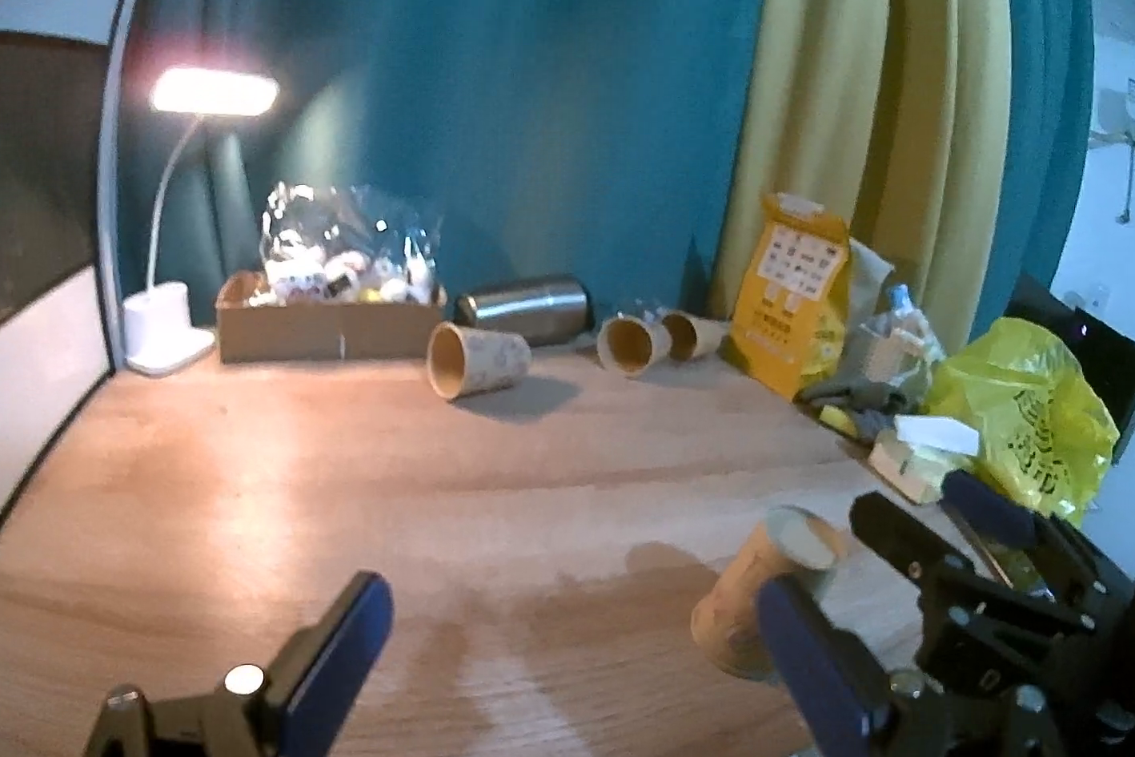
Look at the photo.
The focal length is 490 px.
Suppose a half-photo thumbnail must include the lamp. Which half, left or right, should it show?
[1] left [2] right
[1] left
Which word wrongly describes where the paper cup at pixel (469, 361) is relative to the lamp, right or left?
[1] left [2] right
[1] left
